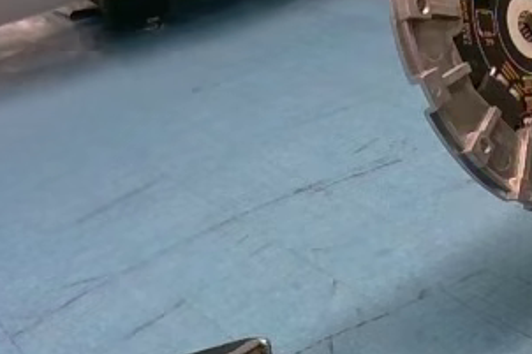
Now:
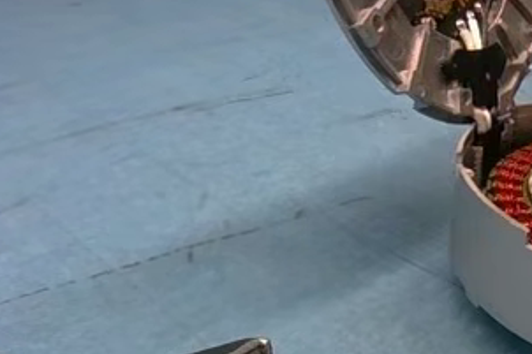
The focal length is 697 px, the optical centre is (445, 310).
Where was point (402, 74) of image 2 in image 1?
[510, 182]
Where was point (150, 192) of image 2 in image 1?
[287, 283]
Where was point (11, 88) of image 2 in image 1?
[154, 186]
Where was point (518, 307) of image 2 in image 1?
out of view
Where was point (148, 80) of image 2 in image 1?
[270, 162]
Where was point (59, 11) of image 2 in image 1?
[183, 98]
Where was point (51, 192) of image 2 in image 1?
[203, 291]
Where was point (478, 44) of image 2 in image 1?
out of view
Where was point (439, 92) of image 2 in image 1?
out of view
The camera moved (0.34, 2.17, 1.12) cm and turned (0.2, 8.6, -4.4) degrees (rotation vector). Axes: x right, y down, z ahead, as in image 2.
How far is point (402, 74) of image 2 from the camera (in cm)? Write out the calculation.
Same point in image 1: (510, 182)
Lens distortion: small
With the camera's turn undone = (510, 182) rotated by (-0.2, -8.6, 4.4) degrees = (415, 186)
Parallax in y = 186 - 74 = 112 px
Pixels from centre = 186 - 310 = -124 px
Depth = (focal length * move down - pixels from centre * move ahead) / parallax = (697 * 2.17 - (-124) * 1.12) / 112 = (1512.49 - (-138.88)) / 112 = 1651.37 / 112 = 14.7 cm
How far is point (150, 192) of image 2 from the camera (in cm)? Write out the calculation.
Same point in image 1: (287, 283)
Lens distortion: small
With the camera's turn undone = (287, 283) rotated by (-0.2, -8.6, 4.4) degrees = (175, 267)
Parallax in y = 267 - 192 = 75 px
Pixels from centre = 267 - 310 = -43 px
Depth = (focal length * move down - pixels from centre * move ahead) / parallax = (697 * 2.17 - (-43) * 1.12) / 75 = (1512.49 - (-48.16)) / 75 = 1560.65 / 75 = 20.8 cm
